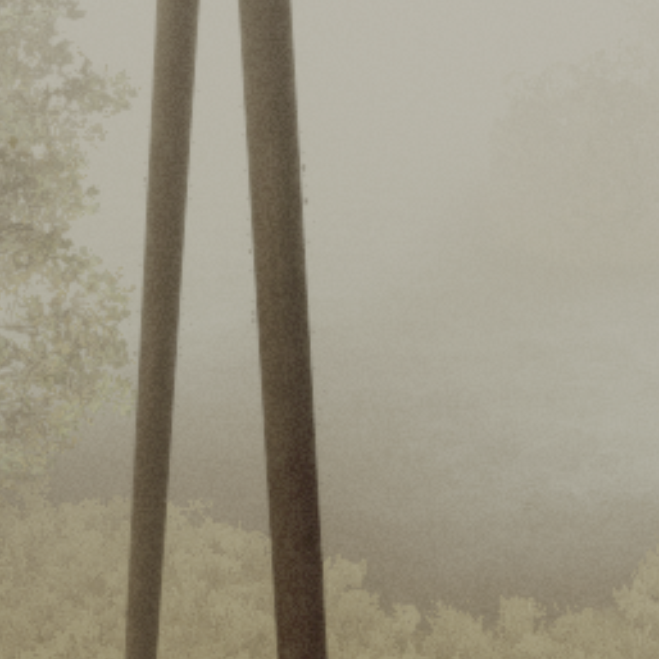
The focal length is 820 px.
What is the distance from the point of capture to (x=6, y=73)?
34.5ft

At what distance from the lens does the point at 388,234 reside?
31591 millimetres

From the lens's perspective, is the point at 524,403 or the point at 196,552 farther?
the point at 524,403

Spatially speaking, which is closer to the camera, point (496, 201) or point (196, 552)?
point (196, 552)

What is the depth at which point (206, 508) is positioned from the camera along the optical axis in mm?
14615

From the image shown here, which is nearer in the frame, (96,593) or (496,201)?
(96,593)

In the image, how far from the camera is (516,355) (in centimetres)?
2072

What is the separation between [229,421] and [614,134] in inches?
732

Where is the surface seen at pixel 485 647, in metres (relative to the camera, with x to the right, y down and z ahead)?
(1.98, 3.91, 11.05)

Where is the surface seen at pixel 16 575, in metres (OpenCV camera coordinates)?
(-4.48, 3.42, 12.45)

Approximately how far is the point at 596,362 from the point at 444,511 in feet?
25.3

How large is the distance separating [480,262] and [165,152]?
78.9 feet

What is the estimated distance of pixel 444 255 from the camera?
28.8 metres

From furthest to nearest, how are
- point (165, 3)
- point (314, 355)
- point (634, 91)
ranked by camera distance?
point (634, 91), point (314, 355), point (165, 3)

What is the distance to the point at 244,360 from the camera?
20502mm

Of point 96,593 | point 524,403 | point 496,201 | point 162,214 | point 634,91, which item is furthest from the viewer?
point 496,201

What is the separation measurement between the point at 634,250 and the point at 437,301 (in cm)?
787

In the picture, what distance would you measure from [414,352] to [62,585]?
35.7 ft

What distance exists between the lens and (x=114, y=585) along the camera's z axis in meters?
12.5

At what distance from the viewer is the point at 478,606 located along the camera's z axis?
12.4 metres

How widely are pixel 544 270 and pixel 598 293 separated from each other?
247cm
